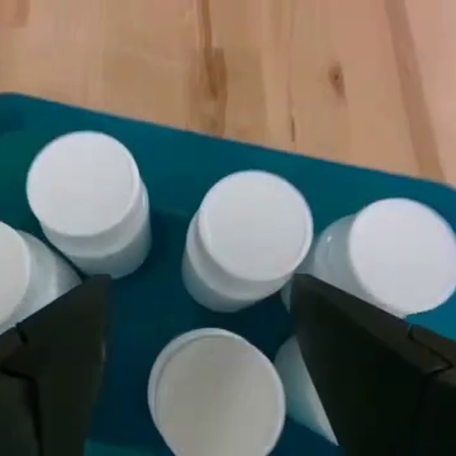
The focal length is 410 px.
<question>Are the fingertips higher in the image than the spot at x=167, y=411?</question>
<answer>yes</answer>
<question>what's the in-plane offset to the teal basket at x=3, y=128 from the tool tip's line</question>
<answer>left: 7.1 centimeters, up: 3.6 centimeters</answer>
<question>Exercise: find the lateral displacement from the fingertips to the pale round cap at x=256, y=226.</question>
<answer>right: 1.5 centimeters</answer>
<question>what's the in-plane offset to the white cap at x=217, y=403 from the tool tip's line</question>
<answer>right: 0.2 centimeters, down: 3.1 centimeters</answer>
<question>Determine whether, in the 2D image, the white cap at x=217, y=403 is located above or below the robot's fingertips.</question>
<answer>below</answer>
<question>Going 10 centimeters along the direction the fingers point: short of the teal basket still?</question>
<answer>no</answer>
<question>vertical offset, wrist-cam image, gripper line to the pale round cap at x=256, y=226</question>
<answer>up: 1.1 centimeters</answer>
